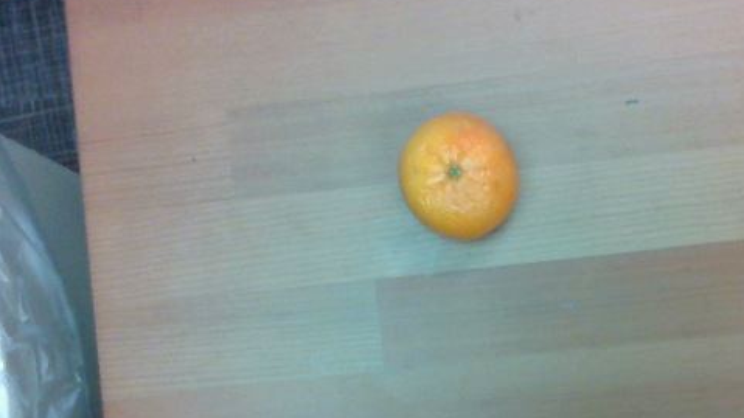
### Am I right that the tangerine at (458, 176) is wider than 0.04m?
Yes

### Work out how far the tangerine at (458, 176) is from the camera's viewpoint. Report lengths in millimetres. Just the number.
382

